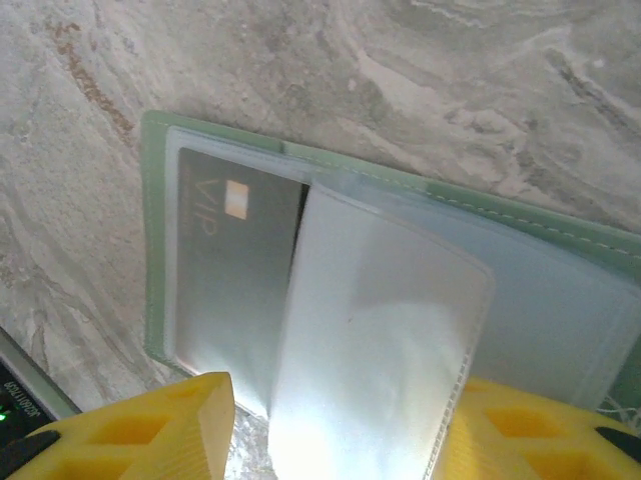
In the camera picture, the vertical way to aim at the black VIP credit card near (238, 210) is up.
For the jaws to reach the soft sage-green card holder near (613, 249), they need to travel 0.058 m to the right, 0.037 m up and 0.000 m forward.
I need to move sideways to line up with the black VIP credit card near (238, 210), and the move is 0.026 m to the left.
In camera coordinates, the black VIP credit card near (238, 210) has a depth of 0.121 m.
